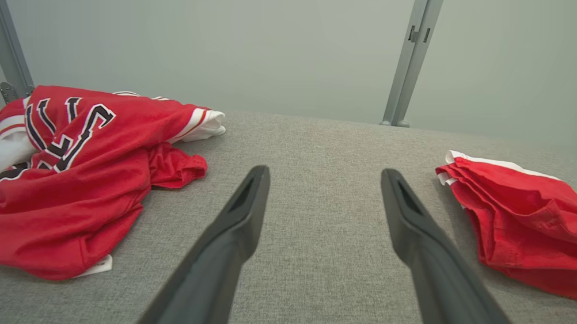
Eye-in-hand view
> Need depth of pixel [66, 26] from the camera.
around 686 mm
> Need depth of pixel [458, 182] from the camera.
around 266 mm
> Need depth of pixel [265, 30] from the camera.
around 666 mm
